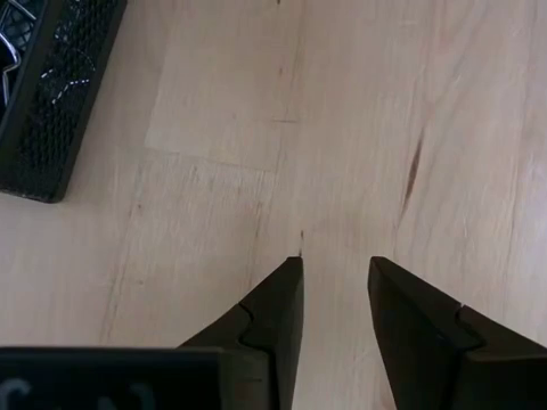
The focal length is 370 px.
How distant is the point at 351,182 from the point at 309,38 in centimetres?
5.7

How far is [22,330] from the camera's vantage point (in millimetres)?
121

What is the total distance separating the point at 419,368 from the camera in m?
0.068

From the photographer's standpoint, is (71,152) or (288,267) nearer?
(288,267)

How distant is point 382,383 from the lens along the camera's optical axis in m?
0.127

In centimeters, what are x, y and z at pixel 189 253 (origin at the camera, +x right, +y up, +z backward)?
(-2.8, -1.7, -12.7)

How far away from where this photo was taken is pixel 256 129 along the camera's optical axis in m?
0.134

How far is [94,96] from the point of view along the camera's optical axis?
130 mm

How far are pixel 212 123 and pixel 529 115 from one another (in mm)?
126

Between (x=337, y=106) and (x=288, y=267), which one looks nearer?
(x=288, y=267)

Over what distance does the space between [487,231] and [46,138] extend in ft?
0.503

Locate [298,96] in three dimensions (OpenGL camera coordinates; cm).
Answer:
(0.9, 4.0, -13.7)

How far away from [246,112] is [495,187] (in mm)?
100

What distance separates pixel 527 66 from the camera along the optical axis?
0.145 m

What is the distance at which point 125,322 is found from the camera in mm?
123

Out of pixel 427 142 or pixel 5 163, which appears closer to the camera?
pixel 5 163

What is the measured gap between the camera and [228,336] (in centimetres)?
6.1

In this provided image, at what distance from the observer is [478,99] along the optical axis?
0.466 ft

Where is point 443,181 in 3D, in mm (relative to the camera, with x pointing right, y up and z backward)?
(65, 9, -137)

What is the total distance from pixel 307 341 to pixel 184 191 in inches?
2.64
